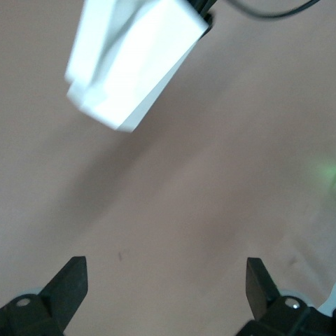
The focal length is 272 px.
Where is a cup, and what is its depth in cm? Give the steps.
Pixel: (133, 63)
Opposite edges: (81, 18), (168, 81)
Apparent size = sqrt((168 - 81)**2 + (81 - 18)**2) = 107 px
True size ~ 9.4 cm
Distance from the camera = focal length * true size / apparent size = 272 * 9.4 / 107 = 23.9 cm
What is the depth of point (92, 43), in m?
0.243
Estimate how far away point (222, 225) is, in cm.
66.5
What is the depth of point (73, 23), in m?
0.574
